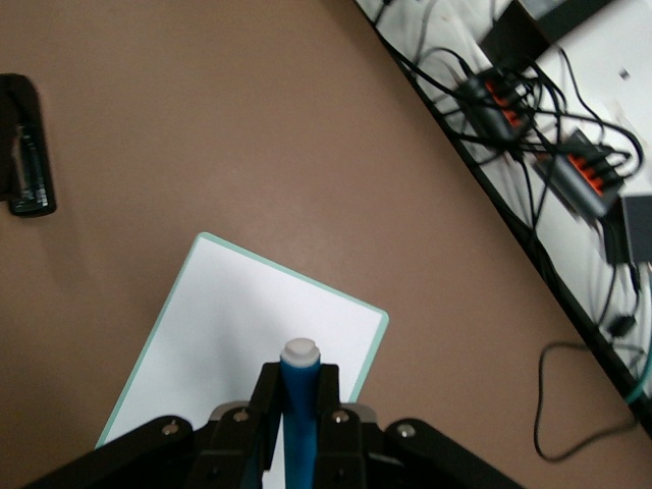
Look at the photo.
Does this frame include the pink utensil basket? No
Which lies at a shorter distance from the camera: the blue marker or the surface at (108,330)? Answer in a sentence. Between the surface at (108,330) and the blue marker, the nearer to the camera turns out to be the blue marker.
